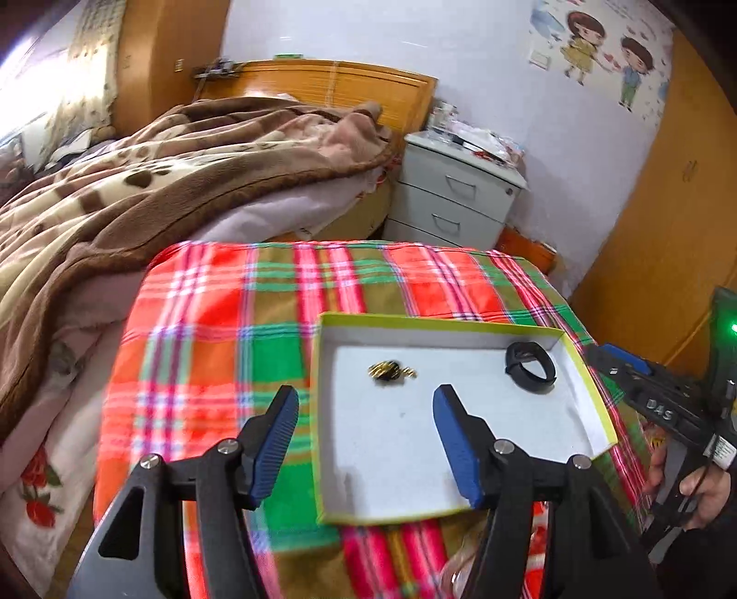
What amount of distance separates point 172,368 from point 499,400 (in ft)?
0.909

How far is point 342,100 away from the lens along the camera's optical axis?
1035 millimetres

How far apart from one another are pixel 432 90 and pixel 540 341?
1.160 metres

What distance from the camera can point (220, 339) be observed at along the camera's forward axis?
21.3cm

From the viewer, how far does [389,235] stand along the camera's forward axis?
97.9cm

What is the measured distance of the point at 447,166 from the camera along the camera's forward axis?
2.500 ft

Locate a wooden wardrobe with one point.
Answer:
(668, 207)

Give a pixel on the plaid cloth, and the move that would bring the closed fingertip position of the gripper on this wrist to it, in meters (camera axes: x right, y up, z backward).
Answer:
(221, 331), offset (-0.121, 0.023, -0.088)

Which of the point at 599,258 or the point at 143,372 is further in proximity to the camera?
the point at 599,258

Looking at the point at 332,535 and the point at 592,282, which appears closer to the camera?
the point at 332,535

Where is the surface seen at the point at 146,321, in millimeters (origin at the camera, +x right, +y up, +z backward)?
(-199, -4, -203)

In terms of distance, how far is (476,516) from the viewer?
0.153 m

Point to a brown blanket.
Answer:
[139,184]

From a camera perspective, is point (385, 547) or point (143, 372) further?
point (143, 372)

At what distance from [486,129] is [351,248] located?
3.756 feet

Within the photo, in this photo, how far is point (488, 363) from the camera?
0.837 ft

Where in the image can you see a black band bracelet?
(529, 367)

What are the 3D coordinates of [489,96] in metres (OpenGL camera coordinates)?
(0.560, 0.988, -0.885)

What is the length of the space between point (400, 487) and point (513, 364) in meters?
0.156

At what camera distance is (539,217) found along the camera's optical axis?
1.107m

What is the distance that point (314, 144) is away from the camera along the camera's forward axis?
0.791 meters
